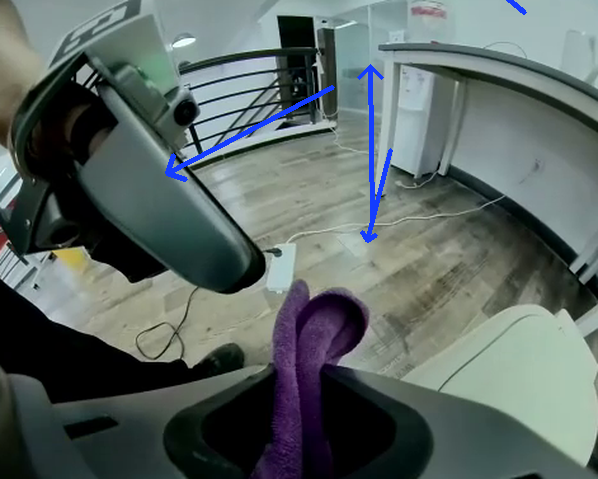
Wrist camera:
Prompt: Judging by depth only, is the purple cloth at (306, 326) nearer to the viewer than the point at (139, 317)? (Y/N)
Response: Y

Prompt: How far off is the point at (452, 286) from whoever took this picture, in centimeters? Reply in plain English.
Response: Close to 58.7 centimetres.

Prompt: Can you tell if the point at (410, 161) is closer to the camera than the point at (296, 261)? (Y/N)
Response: N

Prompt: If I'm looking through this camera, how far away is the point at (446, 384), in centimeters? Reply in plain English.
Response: The camera is 10.1 centimetres from the point at (446, 384).

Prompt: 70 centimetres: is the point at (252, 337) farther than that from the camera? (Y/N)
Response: N

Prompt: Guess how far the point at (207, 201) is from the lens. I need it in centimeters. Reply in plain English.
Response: It's roughly 6.5 centimetres from the lens.

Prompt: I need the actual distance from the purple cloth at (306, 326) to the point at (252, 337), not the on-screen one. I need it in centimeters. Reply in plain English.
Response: It comes to 52.8 centimetres.

